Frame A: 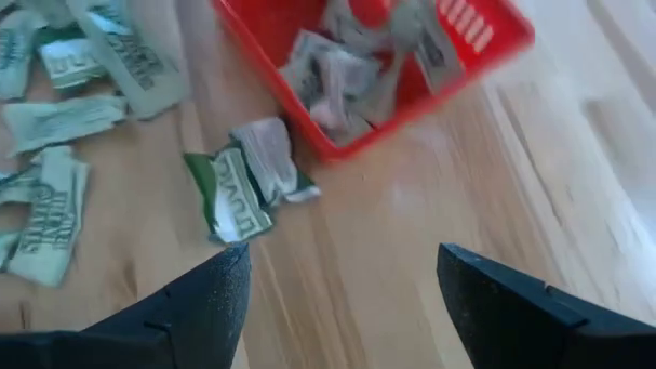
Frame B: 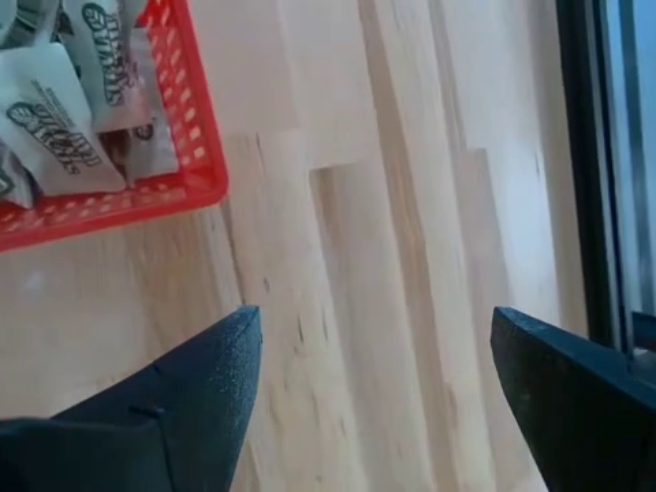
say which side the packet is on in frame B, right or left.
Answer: left
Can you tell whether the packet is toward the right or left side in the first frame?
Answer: left
